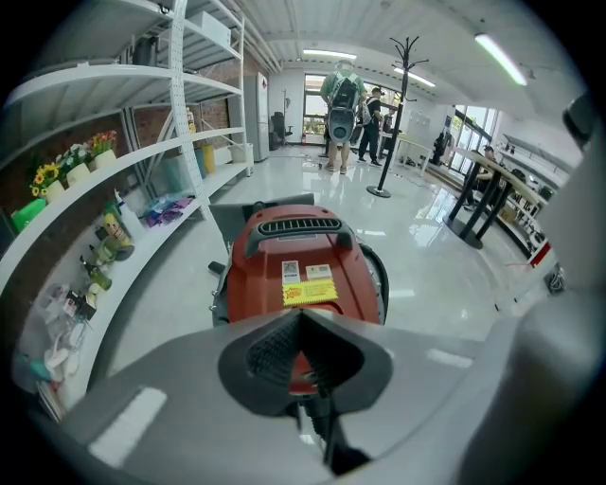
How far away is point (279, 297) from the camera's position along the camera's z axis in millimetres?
146

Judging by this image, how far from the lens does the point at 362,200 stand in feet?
4.270

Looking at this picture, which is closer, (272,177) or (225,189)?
(225,189)

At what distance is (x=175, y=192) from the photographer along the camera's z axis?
928 mm

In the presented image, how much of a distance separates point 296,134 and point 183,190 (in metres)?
4.756

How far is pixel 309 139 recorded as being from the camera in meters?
4.349

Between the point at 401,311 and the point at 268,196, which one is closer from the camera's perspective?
the point at 401,311

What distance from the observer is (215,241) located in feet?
2.605

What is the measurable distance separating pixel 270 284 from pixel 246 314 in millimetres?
41

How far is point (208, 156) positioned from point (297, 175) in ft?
3.484

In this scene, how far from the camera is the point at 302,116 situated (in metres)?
3.823

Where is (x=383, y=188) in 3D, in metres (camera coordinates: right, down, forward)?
(1.016, -0.726, 1.645)

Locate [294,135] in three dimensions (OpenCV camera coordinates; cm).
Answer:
(-32.3, -375.4, 426.4)

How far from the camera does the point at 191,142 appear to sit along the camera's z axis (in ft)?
2.122

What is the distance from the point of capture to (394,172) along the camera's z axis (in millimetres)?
2459

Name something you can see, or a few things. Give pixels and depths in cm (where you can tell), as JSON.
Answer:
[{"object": "coat stand", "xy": [399, 108]}, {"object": "black grille handle", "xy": [298, 227], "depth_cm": 16.2}, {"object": "yellow label", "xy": [309, 293], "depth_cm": 15.2}]

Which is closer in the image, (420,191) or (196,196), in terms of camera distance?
(196,196)

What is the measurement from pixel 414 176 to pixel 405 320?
3448 millimetres
